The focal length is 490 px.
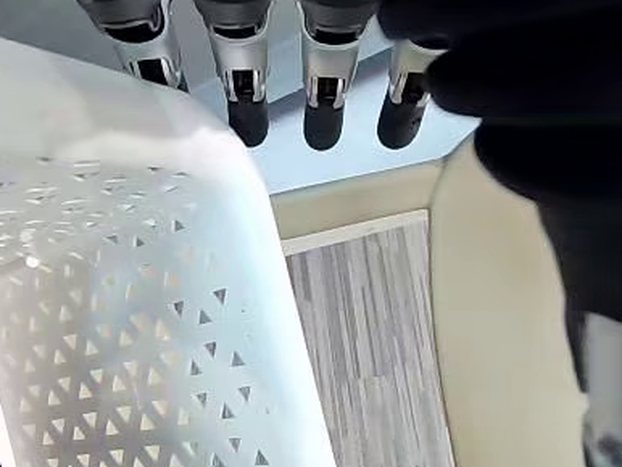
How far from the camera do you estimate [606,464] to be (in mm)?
94

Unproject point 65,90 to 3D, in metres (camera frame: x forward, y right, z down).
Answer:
(0.091, -0.045, -0.027)

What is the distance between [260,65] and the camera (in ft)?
0.54

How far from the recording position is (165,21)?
12.7cm

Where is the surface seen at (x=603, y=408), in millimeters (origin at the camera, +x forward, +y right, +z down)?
(89, 53, 31)

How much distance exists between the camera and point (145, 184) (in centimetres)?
12.0

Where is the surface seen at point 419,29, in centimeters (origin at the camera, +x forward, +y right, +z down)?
(6.5, 1.5, -2.8)

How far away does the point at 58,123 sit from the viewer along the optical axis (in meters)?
0.09

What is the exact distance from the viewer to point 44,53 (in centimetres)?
9.0

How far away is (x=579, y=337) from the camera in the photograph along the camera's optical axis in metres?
0.08

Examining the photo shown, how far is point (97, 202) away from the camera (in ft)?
0.41

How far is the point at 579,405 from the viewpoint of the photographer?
0.860 ft
